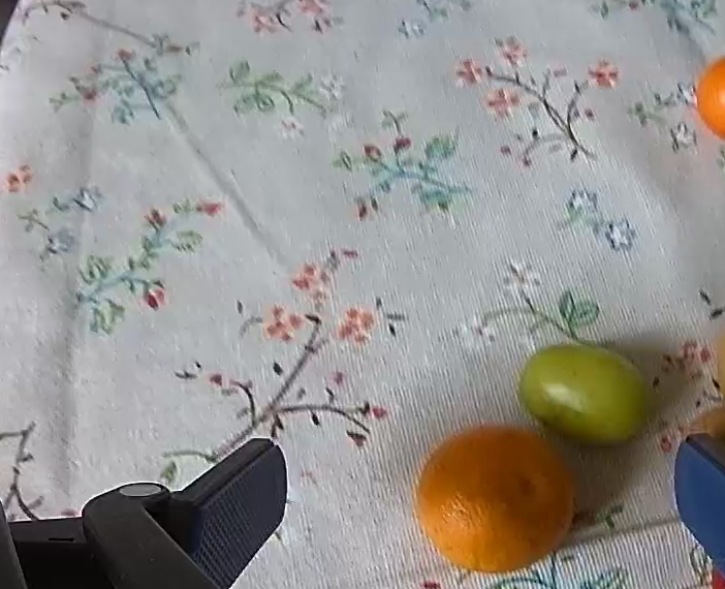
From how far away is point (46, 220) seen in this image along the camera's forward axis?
0.786 feet

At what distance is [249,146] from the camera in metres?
0.247

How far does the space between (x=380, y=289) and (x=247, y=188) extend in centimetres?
5.7

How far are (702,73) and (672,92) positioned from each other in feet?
0.055

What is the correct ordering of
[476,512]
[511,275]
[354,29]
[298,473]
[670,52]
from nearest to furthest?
[476,512], [298,473], [511,275], [670,52], [354,29]

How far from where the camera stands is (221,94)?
261mm

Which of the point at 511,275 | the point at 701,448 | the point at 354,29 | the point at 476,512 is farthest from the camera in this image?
the point at 354,29

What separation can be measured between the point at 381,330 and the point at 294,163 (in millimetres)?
66

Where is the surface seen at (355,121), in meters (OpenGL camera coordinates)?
(-0.003, 0.056, -0.247)

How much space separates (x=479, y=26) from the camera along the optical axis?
265mm

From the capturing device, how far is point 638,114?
23.4 centimetres

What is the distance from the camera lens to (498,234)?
0.720ft

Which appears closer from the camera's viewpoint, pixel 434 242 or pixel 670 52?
pixel 434 242

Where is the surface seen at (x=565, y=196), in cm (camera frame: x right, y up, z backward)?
(6.0, 2.9, -22.2)

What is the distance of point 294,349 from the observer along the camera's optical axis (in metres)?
0.208

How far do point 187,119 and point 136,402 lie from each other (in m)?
0.103

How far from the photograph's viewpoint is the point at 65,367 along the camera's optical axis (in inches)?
8.34

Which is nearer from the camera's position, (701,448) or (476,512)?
(701,448)

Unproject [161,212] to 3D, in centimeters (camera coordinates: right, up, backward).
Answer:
(-6.4, 2.5, -23.8)

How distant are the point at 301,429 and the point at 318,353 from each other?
2.2 cm

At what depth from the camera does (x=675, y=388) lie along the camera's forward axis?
18.9 centimetres

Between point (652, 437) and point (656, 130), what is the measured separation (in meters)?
0.104
